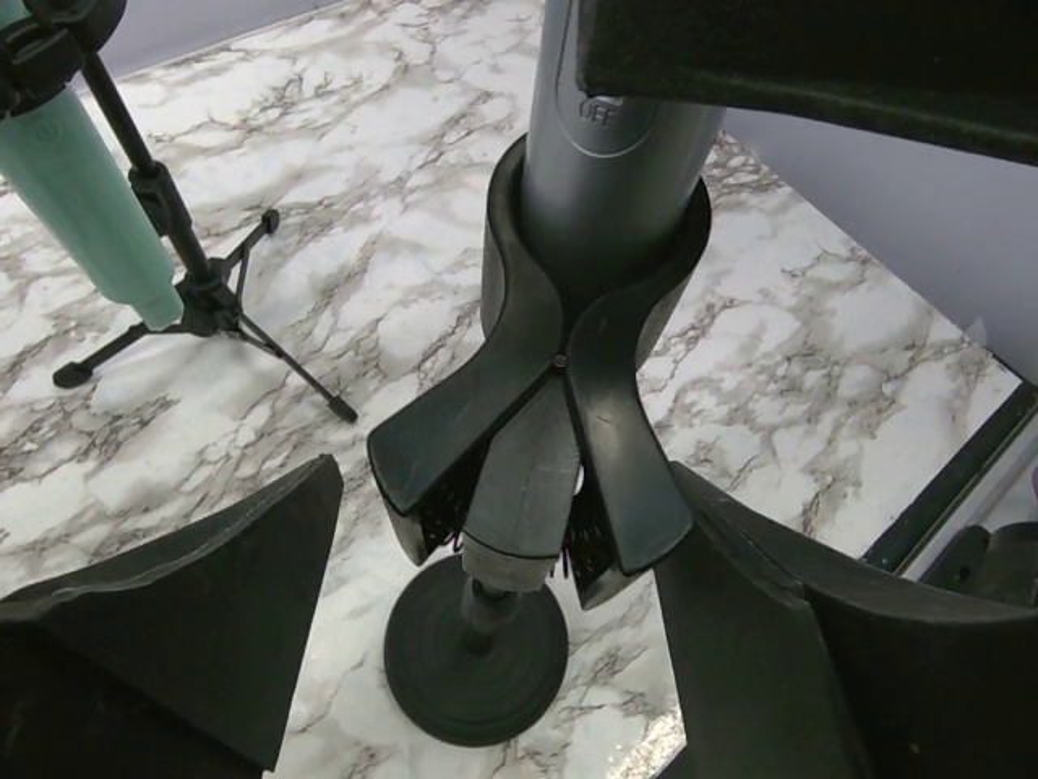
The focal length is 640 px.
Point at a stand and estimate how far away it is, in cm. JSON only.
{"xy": [214, 312], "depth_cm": 40.6}
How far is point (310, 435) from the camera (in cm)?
43.5
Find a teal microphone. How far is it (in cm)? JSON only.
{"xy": [59, 166], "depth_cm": 20.6}
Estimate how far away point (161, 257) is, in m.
0.270
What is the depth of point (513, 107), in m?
0.611
